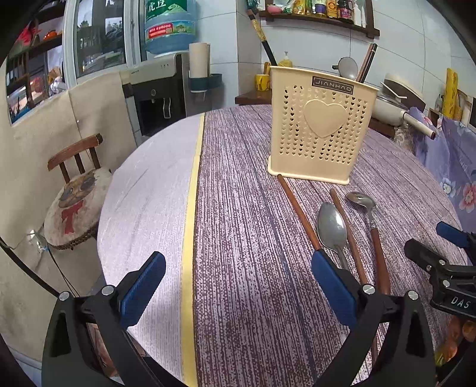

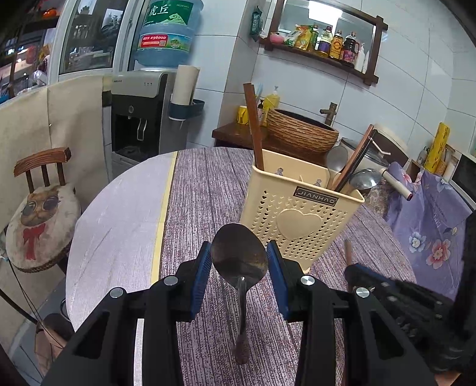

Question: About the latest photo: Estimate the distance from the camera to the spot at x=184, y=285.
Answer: Approximately 7.7 cm.

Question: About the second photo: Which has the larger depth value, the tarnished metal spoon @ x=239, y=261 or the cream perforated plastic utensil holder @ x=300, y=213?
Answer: The cream perforated plastic utensil holder lies farther out.

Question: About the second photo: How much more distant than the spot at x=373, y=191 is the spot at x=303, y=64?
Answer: Approximately 20.0 cm.

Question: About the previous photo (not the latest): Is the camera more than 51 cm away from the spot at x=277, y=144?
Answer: Nope

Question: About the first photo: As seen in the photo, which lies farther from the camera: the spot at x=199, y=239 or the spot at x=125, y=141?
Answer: That would be the spot at x=125, y=141.

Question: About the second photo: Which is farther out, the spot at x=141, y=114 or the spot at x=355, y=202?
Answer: The spot at x=141, y=114 is the more distant one.

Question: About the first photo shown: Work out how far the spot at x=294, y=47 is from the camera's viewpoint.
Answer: About 83.1 cm.

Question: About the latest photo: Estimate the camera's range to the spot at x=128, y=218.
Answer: I'd say 28.6 cm.

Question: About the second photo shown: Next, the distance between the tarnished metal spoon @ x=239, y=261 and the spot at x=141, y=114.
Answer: Estimated: 77.7 cm.

